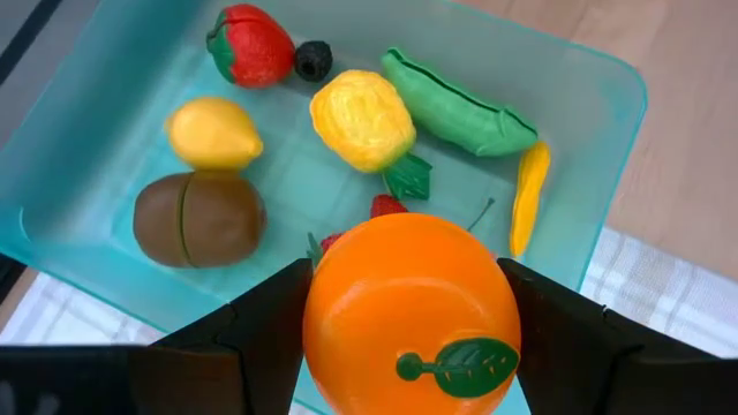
The small lemon: how wide?
About 4.3 cm.
Work out whether the small lemon or the orange toy fruit is the more distant one.
the small lemon
how far is it the green pea pod at (460, 103) to the strawberry at (250, 46)
About 11.8 cm, straight-line.
the depth at the green pea pod?
I'd estimate 20.0 cm.
